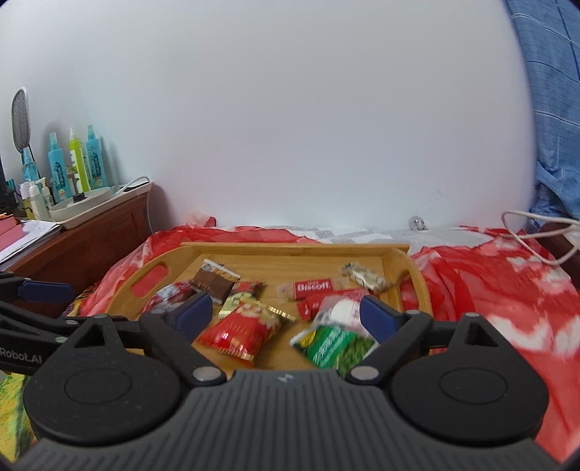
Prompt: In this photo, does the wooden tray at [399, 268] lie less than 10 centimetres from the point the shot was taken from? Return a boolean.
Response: false

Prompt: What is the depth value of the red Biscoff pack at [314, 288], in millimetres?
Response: ~309 millimetres

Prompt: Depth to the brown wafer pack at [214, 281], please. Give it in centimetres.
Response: ~32 centimetres

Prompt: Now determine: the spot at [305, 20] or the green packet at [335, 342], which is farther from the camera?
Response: the spot at [305, 20]

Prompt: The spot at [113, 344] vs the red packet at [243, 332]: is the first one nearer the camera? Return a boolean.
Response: true

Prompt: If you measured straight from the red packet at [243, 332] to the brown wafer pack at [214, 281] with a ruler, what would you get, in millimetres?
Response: ~127 millimetres

